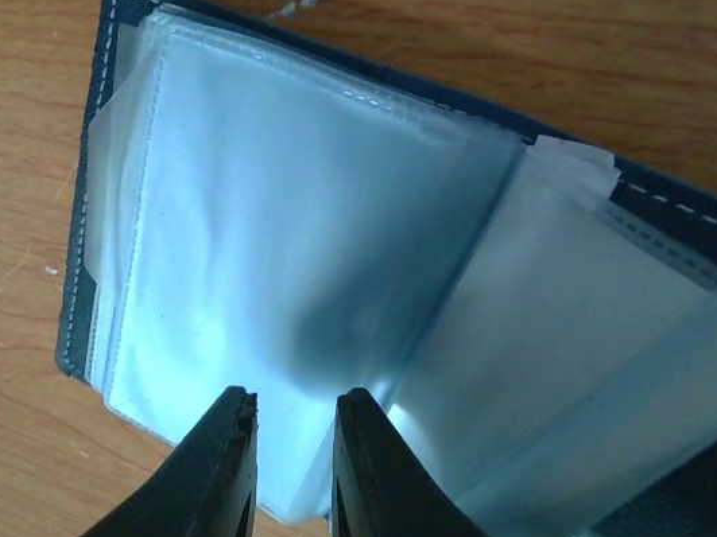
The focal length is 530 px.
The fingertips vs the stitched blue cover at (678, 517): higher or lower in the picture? higher
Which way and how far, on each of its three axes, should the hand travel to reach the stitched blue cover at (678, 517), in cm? right by 6.4, down by 1.1, back by 1.3
